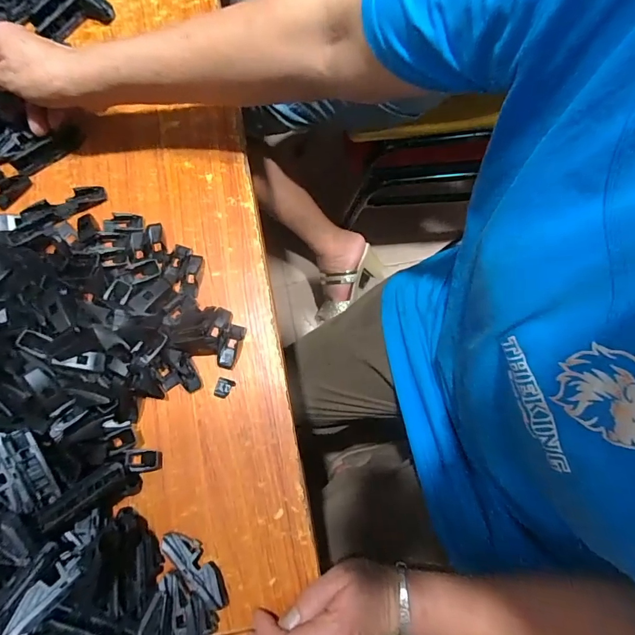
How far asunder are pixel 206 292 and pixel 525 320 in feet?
0.931

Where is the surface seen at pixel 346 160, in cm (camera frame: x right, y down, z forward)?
(8.1, -43.4, 111.0)

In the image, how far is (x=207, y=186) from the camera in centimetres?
42.2

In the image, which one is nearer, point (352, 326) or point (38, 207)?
point (38, 207)

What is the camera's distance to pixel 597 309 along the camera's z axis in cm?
21.9

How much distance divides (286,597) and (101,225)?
0.394 m

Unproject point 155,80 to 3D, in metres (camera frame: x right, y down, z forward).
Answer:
(-0.140, -0.206, 0.348)

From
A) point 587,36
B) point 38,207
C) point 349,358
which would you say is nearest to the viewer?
point 587,36

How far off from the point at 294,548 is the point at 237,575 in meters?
0.054

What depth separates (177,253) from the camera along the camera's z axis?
1.321ft

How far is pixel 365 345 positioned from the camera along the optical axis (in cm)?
53.1

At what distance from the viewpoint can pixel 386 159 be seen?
0.695 meters

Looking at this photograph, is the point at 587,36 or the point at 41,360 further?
the point at 41,360

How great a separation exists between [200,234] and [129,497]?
0.256 meters

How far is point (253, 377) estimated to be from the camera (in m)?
0.378

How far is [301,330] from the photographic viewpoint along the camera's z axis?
989mm

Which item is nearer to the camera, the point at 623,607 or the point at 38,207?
the point at 623,607

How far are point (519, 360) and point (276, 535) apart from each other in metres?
0.248

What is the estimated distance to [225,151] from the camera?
1.416 feet

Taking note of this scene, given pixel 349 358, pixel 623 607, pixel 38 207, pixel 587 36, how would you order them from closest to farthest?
pixel 587 36, pixel 623 607, pixel 38 207, pixel 349 358

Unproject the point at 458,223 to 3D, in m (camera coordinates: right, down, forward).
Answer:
(0.365, -0.244, 1.037)

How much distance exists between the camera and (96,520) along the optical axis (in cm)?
33.0

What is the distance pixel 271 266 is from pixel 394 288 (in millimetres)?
537
